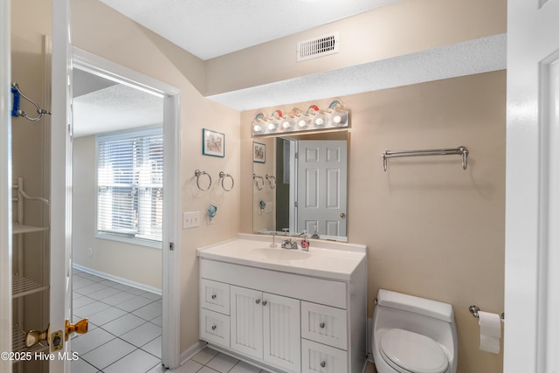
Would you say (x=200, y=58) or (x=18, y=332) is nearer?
(x=18, y=332)

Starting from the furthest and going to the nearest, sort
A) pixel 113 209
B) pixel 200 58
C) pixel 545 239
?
pixel 113 209 > pixel 200 58 > pixel 545 239

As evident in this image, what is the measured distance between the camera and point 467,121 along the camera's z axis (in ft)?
5.70

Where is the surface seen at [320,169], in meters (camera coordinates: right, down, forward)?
(0.37, -0.15, 2.24)

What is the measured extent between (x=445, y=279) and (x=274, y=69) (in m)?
1.97

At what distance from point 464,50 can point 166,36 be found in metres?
1.95

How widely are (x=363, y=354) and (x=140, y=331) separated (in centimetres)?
210

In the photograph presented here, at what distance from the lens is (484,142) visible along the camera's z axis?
1.69 m

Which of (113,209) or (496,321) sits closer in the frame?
(496,321)

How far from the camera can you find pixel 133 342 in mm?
2297

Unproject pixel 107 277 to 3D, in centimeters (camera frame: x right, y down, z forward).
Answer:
(-266, 141, 393)

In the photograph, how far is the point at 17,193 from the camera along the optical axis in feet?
3.76

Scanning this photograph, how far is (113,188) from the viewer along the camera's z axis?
3.84 m

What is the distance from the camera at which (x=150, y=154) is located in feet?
11.4

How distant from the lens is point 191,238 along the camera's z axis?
2074 mm

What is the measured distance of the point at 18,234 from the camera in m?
1.17

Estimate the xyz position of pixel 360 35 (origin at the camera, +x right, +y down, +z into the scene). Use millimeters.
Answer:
(514, -961, 1610)

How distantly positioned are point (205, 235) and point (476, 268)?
6.73 ft

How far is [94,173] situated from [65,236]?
4.12m

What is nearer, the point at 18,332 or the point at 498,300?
the point at 18,332

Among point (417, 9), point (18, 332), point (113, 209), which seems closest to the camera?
point (18, 332)

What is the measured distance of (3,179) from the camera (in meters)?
0.39

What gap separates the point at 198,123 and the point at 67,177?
1.45 m
